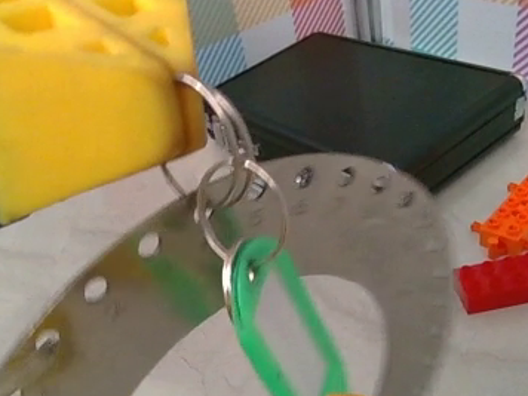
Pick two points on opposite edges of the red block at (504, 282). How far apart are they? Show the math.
Real size ≈ 3.4 cm
Opposite edges: (500, 260), (509, 305)
Size in the image = √((509 - 500)² + (305 - 260)²) = 46 px
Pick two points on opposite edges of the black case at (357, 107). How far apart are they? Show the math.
Real size ≈ 32.1 cm
Opposite edges: (222, 84), (511, 134)
Size in the image = √((511 - 222)² + (134 - 84)²) = 293 px
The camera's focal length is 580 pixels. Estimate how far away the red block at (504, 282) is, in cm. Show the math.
Depth = focal length · real size / size in the image = 580 · 3.4 / 46 = 42.9 cm
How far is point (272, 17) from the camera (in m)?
0.83
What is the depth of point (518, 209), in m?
0.48
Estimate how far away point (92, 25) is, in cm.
10.0
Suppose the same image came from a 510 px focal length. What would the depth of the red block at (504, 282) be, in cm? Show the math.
Depth = focal length · real size / size in the image = 510 · 3.4 / 46 = 37.7 cm
